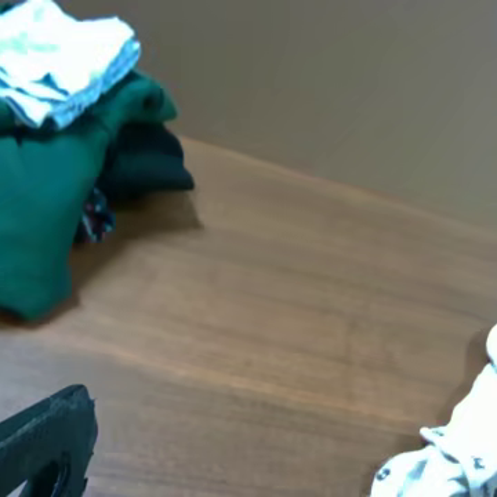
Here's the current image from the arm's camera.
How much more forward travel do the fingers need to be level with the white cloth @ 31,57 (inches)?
10.6 in
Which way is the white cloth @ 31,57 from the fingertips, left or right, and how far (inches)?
left: 7.9 in
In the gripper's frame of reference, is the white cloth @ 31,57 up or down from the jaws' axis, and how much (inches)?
up: 2.2 in
